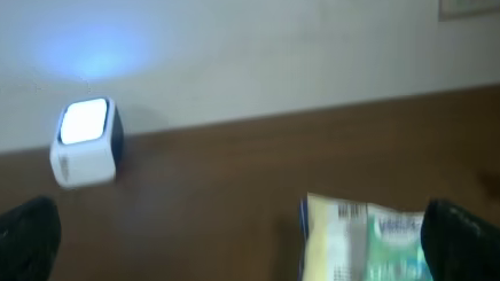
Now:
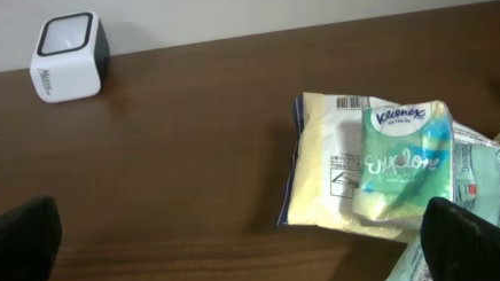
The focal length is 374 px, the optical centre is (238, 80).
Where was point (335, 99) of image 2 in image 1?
[336, 208]
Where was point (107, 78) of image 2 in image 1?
[121, 162]
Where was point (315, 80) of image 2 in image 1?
[319, 170]
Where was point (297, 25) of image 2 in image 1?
[300, 109]
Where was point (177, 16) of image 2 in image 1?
[188, 101]
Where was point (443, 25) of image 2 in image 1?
[436, 112]
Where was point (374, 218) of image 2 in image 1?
out of view
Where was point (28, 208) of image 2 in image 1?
on the gripper
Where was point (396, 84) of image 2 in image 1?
[394, 176]
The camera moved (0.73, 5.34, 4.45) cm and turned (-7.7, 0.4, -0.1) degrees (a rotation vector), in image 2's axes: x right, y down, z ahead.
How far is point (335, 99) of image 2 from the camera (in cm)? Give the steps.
Same point in image 1: (336, 208)
Lens distortion: small
Without the rotation = (336, 208) rotated by (7.7, -0.4, 0.1) degrees = (330, 154)
Shift in y = 154 − 99 = 55 px
Pixels from centre = 154 − 80 = 74 px
Depth = (focal length × move down − pixels from centre × move ahead) ÷ shift = (374 × 5.34 − 74 × 4.45) ÷ 55 = (1997.16 − 329.3) ÷ 55 = 1667.86 ÷ 55 = 30.3 cm
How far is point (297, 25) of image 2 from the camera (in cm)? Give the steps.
Same point in image 1: (300, 109)
Lens distortion: small
Without the rotation = (300, 109) rotated by (7.7, -0.4, 0.1) degrees = (297, 59)
Shift in y = 59 − 25 = 34 px
Pixels from centre = 59 − 80 = -21 px
Depth = (focal length × move down − pixels from centre × move ahead) ÷ shift = (374 × 5.34 − (-21) × 4.45) ÷ 34 = (1997.16 − (-93.45)) ÷ 34 = 2090.61 ÷ 34 = 61.5 cm
